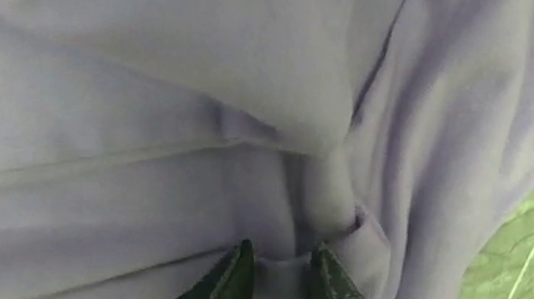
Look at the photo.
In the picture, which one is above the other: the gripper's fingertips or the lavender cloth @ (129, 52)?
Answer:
the lavender cloth @ (129, 52)
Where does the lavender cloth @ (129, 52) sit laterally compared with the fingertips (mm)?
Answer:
33 mm left
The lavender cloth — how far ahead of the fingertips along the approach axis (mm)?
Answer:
25 mm
